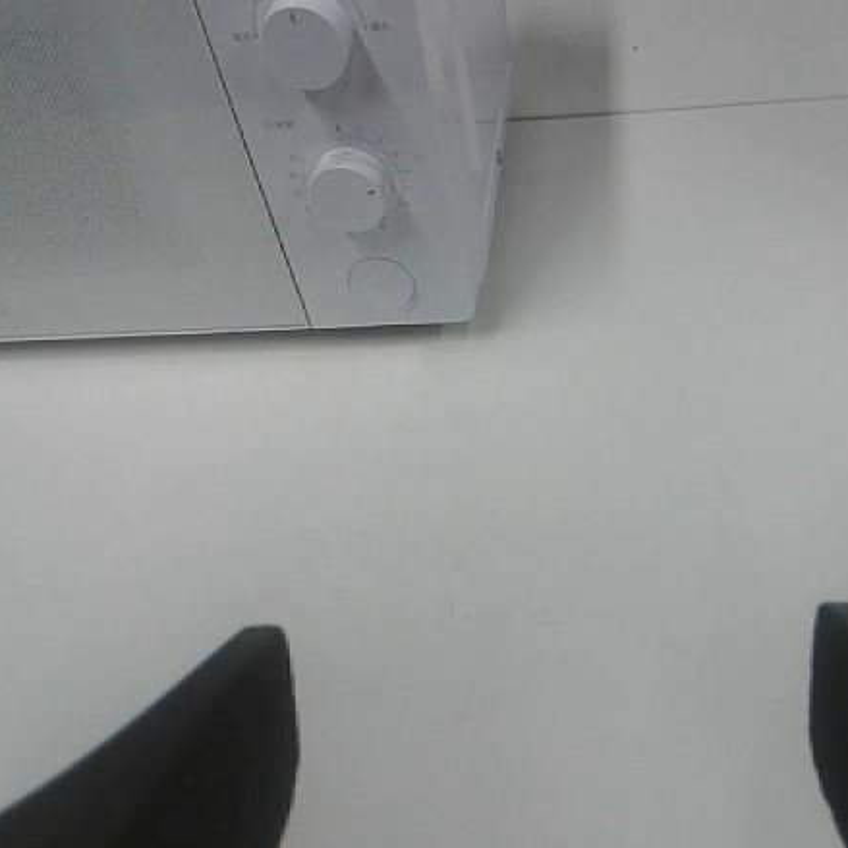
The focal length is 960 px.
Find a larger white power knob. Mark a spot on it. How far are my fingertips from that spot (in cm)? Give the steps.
Where the fingertips would meet: at (579, 754), depth ≈ 11.6 cm
Larger white power knob: at (308, 33), depth ≈ 40.0 cm
Forward = object depth - fingertip depth = 40.0 - 11.6 = 28.4 cm
Right of the fingertips ≈ -10.0 cm
Down from the fingertips ≈ -20.1 cm
Total distance = √(forward² + right² + down²) = √(28.4² + (-10.0)² + (-20.1)²) = 36.2 cm
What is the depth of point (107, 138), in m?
0.46
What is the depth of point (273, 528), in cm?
46.4
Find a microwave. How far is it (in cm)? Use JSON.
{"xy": [143, 165], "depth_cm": 46.7}
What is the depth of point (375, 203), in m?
0.46
